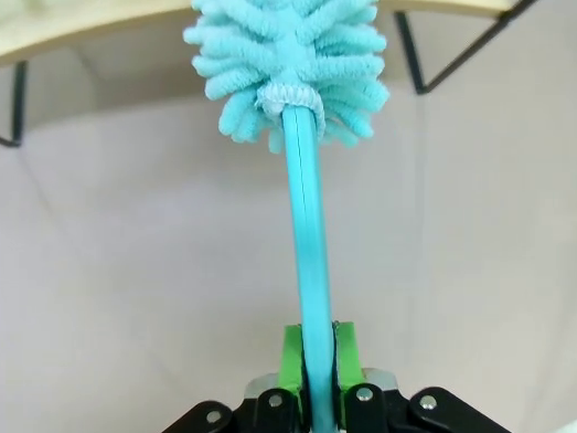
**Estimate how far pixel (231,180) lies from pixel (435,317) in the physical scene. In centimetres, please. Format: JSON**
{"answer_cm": 22.5}

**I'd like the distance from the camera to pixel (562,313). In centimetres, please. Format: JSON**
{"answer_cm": 36.6}

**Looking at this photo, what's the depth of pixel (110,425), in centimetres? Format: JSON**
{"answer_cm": 31.4}

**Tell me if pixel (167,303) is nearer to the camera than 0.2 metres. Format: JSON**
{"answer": false}

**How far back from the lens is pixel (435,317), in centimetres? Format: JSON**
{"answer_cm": 35.0}

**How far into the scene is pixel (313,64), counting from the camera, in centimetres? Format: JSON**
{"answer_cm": 12.7}

